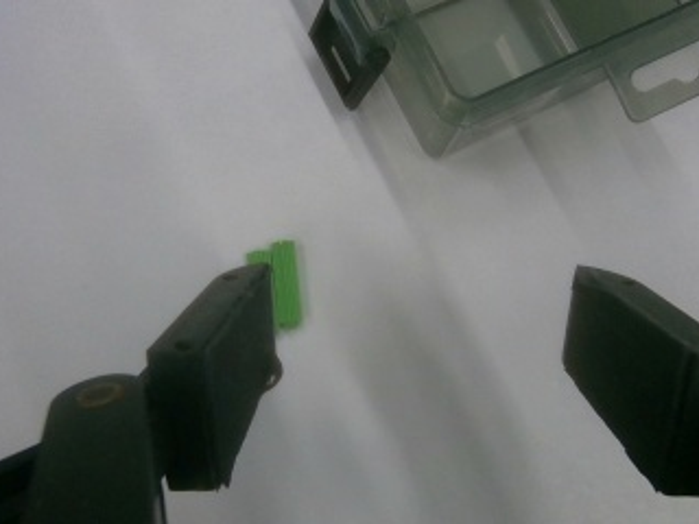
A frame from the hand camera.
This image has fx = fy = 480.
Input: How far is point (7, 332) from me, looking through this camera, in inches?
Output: 6in or so.
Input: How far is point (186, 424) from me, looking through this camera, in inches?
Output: 3in or so.
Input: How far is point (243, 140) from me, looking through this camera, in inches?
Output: 6in or so.
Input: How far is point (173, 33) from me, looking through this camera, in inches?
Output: 6in or so.
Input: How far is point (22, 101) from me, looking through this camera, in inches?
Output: 6in or so.
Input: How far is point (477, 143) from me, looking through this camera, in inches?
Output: 6in or so.
